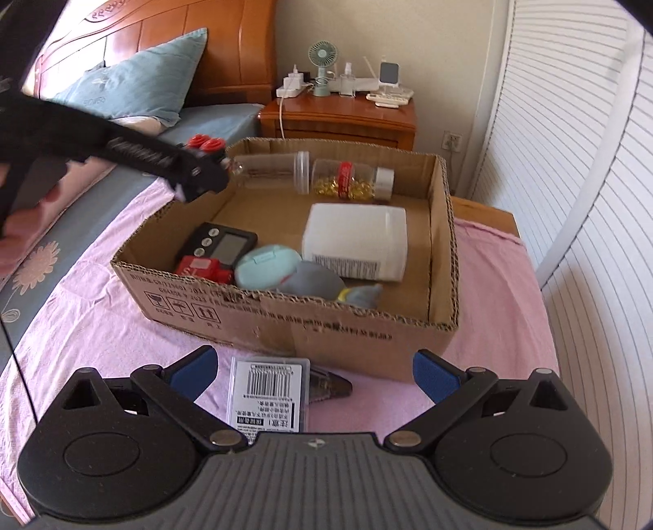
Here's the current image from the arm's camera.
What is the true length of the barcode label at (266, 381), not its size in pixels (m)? 0.029 metres
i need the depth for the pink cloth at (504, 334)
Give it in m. 0.238 metres
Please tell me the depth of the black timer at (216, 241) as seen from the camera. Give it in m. 0.286 metres
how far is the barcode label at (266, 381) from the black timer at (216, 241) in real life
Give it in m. 0.154 metres
